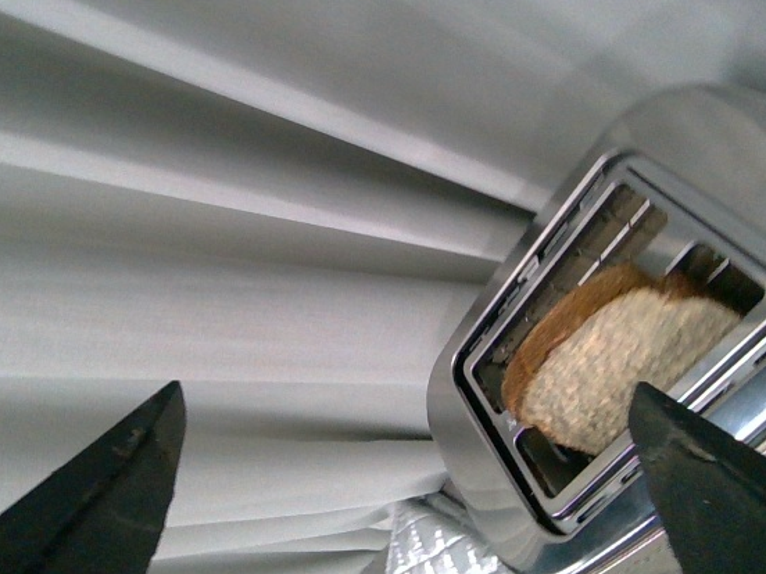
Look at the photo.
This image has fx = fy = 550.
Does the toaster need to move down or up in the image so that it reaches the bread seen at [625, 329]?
down

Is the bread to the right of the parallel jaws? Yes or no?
yes

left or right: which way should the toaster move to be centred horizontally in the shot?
left

